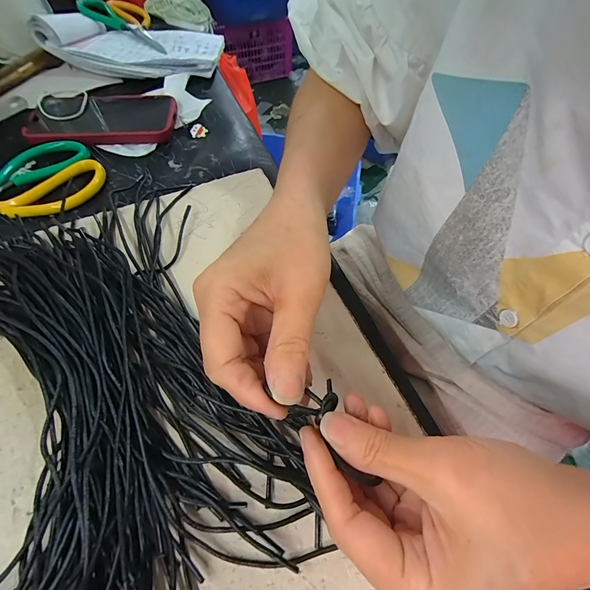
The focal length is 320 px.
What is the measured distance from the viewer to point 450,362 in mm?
316

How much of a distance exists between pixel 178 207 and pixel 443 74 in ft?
0.777

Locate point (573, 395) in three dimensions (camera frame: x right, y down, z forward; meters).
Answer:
(0.183, 0.066, 0.209)

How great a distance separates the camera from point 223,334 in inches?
6.16

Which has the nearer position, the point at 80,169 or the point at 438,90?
the point at 438,90

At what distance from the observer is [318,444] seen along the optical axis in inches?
5.75

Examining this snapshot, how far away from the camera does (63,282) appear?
248mm

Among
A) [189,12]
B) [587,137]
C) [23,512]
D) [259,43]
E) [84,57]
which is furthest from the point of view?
[259,43]

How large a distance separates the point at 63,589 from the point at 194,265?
0.206 meters

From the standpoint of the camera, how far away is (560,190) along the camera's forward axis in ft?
0.579

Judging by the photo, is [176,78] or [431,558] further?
[176,78]

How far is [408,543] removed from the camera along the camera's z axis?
12.1 centimetres

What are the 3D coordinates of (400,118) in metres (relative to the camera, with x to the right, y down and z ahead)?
(0.084, -0.140, 0.255)

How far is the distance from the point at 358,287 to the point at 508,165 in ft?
0.675

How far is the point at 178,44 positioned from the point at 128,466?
1.944 ft

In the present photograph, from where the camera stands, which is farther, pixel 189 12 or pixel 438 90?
pixel 189 12

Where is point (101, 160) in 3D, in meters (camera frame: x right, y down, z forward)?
(-0.222, -0.155, 0.379)

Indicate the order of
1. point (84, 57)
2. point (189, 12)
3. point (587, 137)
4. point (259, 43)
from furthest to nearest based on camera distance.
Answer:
point (259, 43) > point (189, 12) > point (84, 57) > point (587, 137)

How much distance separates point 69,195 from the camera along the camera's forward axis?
1.134ft

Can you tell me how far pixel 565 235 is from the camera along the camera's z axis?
0.183 metres

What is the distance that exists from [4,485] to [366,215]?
495mm

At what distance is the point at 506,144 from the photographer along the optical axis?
0.193m

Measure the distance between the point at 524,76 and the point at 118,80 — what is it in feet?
1.663
